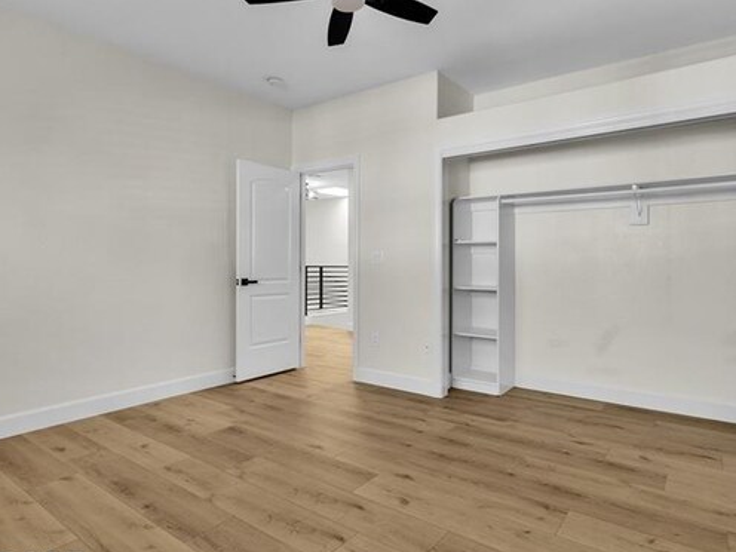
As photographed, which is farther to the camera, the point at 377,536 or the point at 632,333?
the point at 632,333

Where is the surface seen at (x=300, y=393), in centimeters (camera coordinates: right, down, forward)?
(-61, 107, 403)

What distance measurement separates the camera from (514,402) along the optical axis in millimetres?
3698

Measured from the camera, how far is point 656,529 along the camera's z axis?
1.88 metres

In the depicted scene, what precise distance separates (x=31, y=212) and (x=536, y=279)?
4051 millimetres

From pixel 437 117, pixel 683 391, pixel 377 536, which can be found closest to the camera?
pixel 377 536

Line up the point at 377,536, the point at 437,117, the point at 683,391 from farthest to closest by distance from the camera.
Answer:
the point at 437,117 → the point at 683,391 → the point at 377,536

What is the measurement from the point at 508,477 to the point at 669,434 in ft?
4.69

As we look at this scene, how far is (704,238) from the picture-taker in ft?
10.7

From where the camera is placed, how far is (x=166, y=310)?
396 cm

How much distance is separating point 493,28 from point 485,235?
67.9 inches

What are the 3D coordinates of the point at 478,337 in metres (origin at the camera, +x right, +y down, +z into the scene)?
(1.02, 0.57, 4.04)

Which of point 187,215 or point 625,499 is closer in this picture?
point 625,499

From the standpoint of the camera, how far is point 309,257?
11872 millimetres

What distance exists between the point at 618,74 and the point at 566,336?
2310 mm

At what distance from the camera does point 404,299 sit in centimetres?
417

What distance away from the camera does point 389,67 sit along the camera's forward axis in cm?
391

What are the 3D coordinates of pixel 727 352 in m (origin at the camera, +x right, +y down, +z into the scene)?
(2.65, 0.56, 3.17)

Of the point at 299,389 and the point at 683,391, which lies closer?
the point at 683,391

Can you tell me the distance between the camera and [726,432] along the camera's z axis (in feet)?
9.75

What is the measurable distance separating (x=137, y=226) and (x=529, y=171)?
3475mm

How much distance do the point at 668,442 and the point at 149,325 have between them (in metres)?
4.01

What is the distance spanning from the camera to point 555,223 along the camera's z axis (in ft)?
13.0
